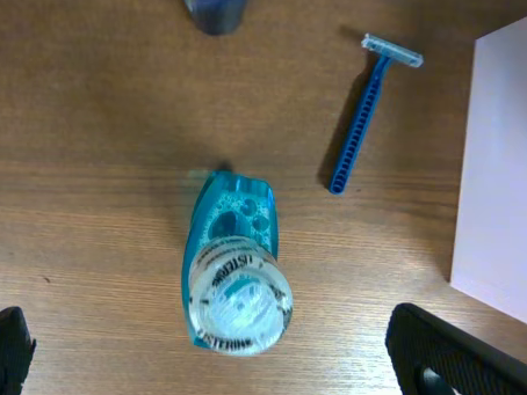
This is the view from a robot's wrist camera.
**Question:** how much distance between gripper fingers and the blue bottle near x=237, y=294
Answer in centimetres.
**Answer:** 1.7

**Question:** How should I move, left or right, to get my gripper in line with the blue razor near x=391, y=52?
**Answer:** right

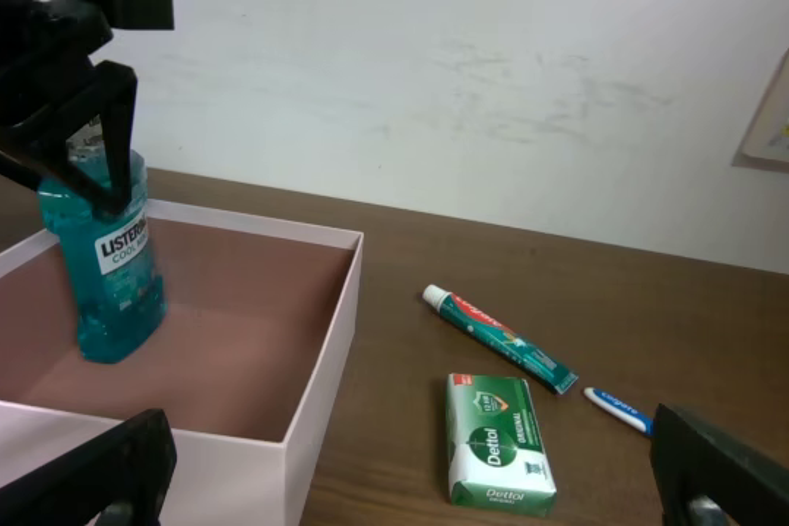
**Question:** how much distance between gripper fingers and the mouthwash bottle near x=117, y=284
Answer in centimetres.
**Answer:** 27.3

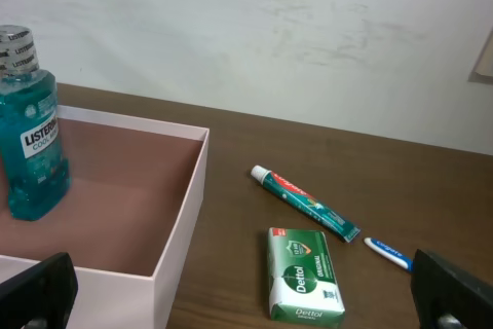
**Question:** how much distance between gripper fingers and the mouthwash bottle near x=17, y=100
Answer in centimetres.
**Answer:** 25.5

